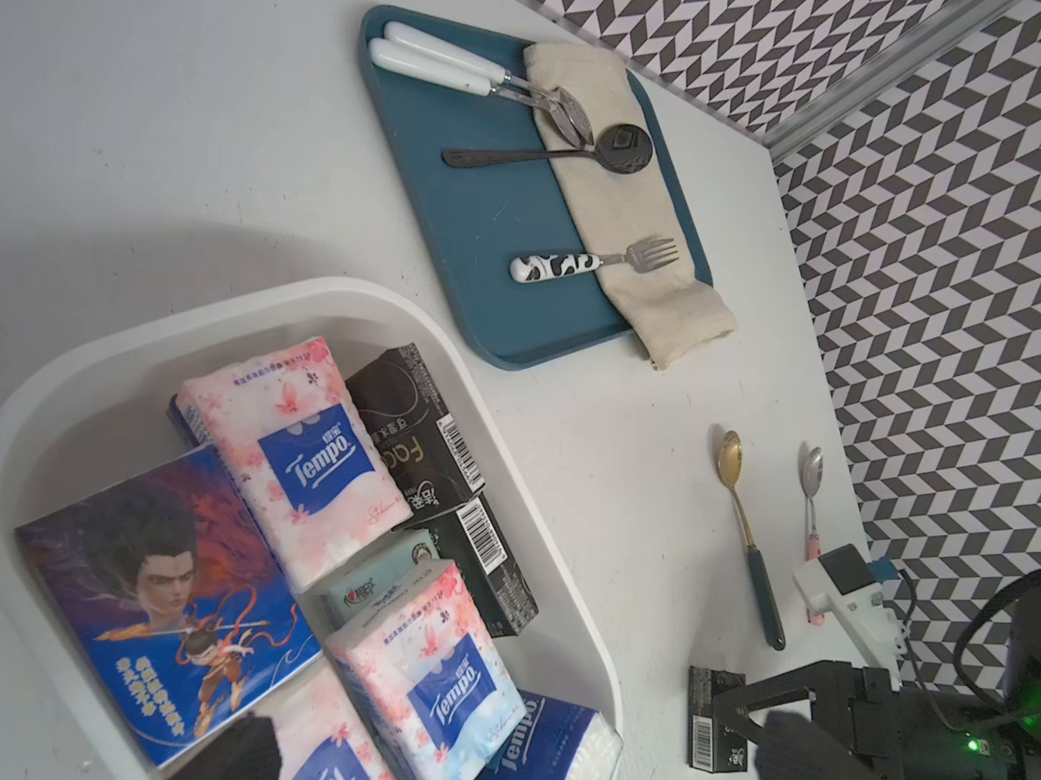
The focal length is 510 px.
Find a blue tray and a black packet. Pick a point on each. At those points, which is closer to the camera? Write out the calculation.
Blue tray: at (493, 213), depth ≈ 34.1 cm
Black packet: at (416, 438), depth ≈ 20.2 cm
Comparison: 20.2 < 34.1
Closer to the camera: black packet
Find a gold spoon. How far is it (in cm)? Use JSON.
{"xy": [732, 454], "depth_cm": 44.6}
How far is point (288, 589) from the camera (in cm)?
17.2
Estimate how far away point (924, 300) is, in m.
0.610
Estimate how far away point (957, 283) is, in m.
0.586
